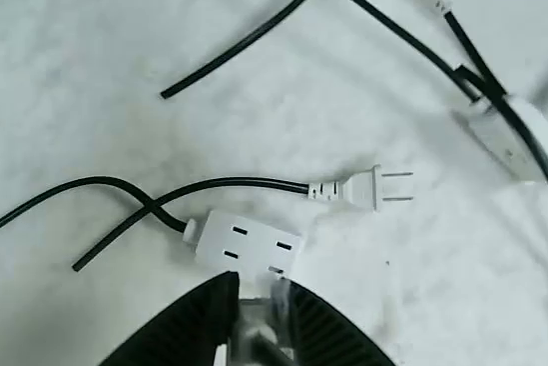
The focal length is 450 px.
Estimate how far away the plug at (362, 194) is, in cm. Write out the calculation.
Physical span ≈ 1.9 cm
Endpoints: (357, 173), (367, 209)
Apparent span = √((367 − 357)² + (209 − 173)²) = 37 px
Distance from the camera = focal length × physical span ÷ apparent span = 450 × 1.9 ÷ 37 = 23.1 cm
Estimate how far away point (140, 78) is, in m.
0.253
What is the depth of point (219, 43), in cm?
26.2
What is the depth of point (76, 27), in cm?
25.8
